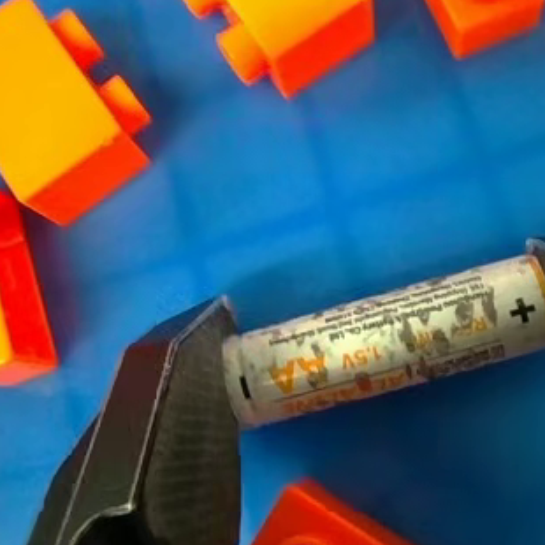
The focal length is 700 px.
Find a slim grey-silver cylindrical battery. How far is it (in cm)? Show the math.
Pixel: (382, 341)
Edge pixels: (376, 296), (401, 388)
Span in pixels = √((401 − 376)² + (388 − 296)²) = 95 px
Physical span ≈ 1.3 cm
Depth = focal length × physical span / span in pixels = 700 × 1.3 / 95 = 9.6 cm
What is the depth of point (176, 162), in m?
0.121
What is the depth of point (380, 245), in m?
0.115
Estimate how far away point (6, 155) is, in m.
0.107
